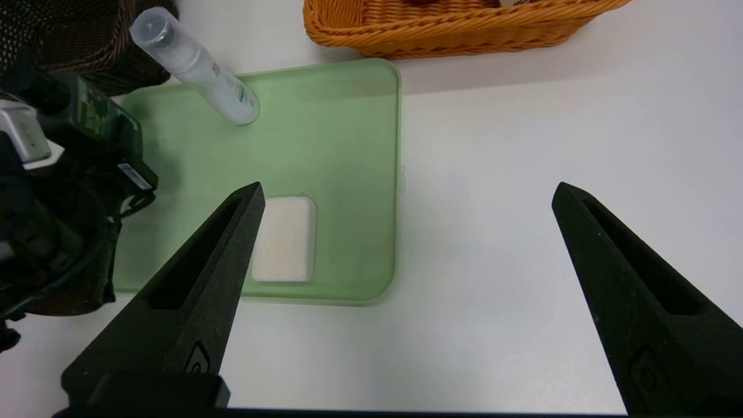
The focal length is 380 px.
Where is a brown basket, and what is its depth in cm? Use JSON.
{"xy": [388, 28], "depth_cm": 34.3}
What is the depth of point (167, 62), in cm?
33.5
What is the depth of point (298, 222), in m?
0.38
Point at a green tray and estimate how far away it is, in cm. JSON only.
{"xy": [316, 148], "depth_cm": 42.5}
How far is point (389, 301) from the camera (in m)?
0.36
